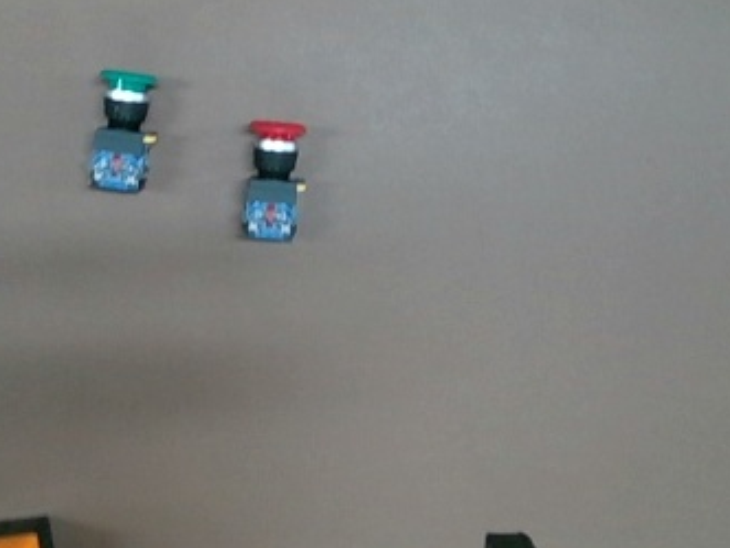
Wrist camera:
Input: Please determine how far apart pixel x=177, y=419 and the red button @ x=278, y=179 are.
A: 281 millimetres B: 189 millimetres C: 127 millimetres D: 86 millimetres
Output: B: 189 millimetres
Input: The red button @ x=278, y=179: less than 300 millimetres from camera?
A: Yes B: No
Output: B: No
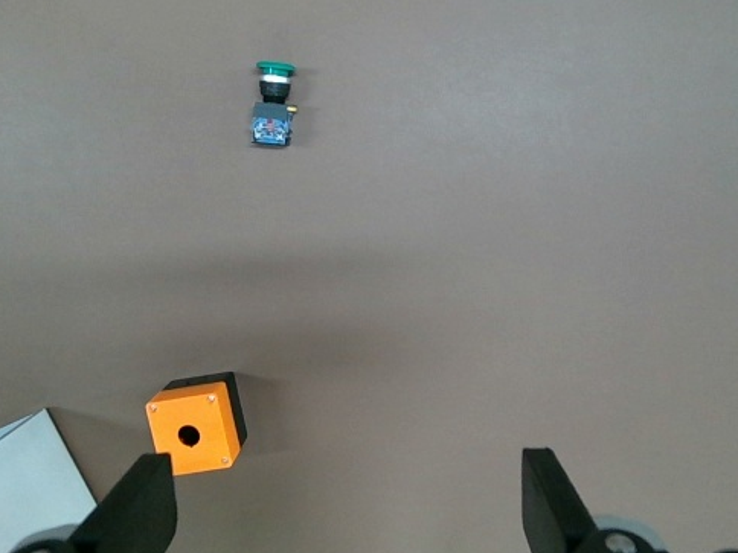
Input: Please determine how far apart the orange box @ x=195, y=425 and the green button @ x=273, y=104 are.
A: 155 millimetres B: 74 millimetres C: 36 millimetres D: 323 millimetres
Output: D: 323 millimetres
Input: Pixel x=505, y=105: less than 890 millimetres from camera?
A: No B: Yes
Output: B: Yes
